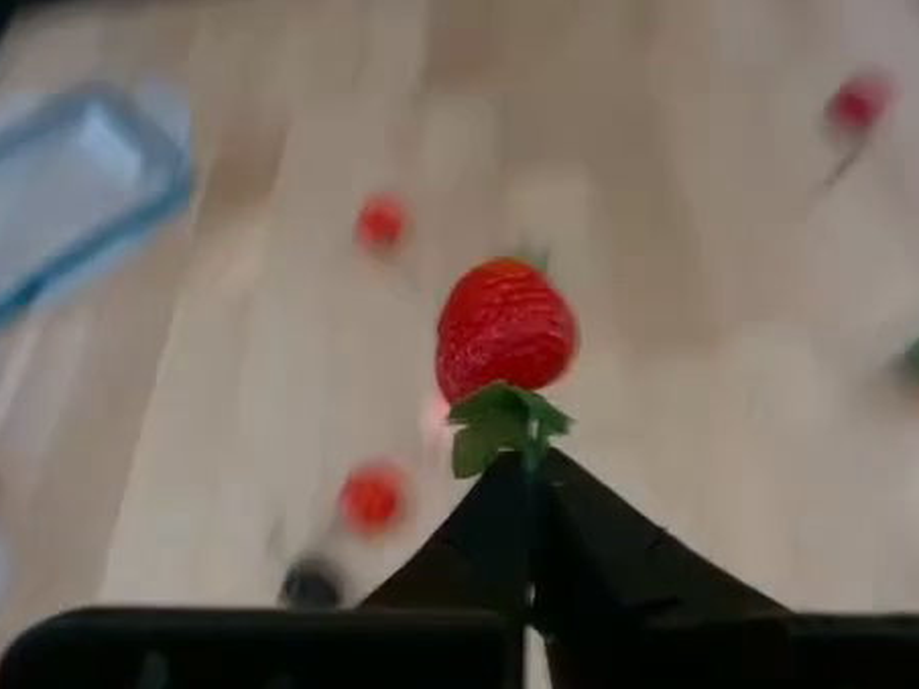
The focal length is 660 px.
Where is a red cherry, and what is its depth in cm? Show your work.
Location: (375, 482)
Opposite edges: (340, 497), (401, 497)
Span in the image = 401 − 340 = 61 px
True span ≈ 2.5 cm
Distance from the camera = focal length × true span ÷ span in the image = 660 × 2.5 ÷ 61 = 27.0 cm
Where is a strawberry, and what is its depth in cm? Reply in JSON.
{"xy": [505, 330], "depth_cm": 11.0}
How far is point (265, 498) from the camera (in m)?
0.293
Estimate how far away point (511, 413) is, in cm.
10.7
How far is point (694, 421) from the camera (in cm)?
28.1
